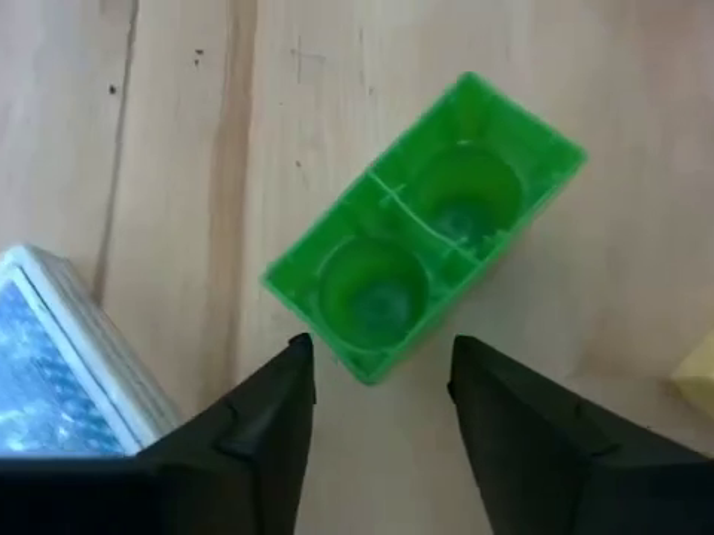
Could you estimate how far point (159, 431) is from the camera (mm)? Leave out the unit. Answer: 115
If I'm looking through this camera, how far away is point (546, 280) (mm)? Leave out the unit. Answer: 128
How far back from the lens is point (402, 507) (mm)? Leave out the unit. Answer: 118
